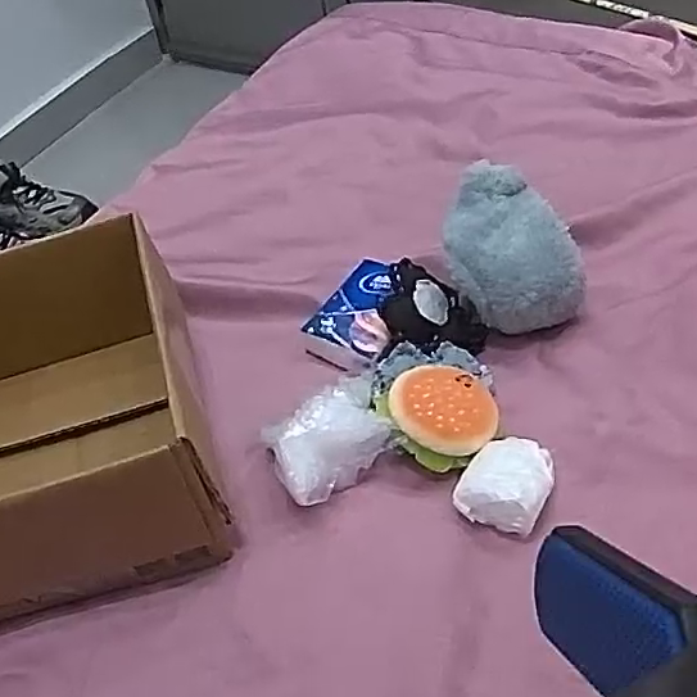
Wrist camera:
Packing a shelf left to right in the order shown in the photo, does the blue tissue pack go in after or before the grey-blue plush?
before
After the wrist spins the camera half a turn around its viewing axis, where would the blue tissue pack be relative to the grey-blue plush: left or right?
right
